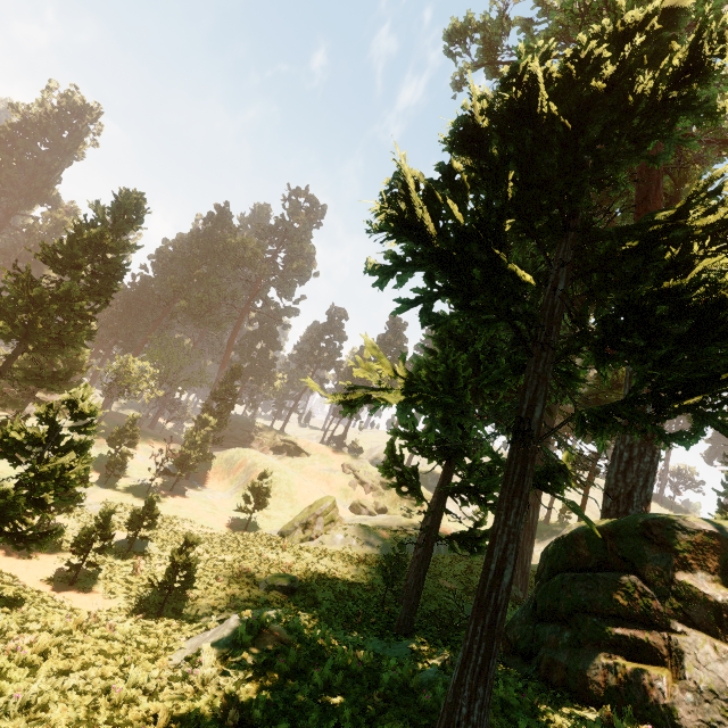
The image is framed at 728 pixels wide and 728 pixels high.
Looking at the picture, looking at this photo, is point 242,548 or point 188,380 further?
point 188,380

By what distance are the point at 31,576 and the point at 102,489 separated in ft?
60.9

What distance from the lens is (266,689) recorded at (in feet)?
22.2

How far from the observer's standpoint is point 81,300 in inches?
1054

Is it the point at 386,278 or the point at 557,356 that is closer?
the point at 386,278

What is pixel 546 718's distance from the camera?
7789mm

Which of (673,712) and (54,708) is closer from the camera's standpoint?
(54,708)

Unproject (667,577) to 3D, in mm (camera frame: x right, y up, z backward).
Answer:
(8497, -5978, -10203)

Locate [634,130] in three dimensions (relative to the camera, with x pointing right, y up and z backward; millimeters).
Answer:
(5569, 4819, -7504)

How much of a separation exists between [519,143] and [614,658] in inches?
527

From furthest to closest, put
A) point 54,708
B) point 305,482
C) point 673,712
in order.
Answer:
point 305,482 → point 673,712 → point 54,708

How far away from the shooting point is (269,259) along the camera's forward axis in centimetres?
7056

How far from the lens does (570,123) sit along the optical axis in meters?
7.09

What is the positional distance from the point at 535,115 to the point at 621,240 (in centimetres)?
365

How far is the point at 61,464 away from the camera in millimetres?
10438

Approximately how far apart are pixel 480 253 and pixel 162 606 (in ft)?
65.0

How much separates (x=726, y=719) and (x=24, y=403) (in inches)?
1991

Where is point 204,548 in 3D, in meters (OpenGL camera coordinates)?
(-11.13, -12.87, -25.34)

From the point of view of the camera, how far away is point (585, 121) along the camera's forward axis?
6941mm

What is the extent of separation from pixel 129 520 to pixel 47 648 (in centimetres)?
1808

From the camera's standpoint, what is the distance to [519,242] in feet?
27.8

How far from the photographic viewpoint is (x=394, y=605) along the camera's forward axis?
70.9ft

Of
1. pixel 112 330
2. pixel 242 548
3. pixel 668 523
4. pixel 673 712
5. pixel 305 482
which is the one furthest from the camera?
pixel 112 330
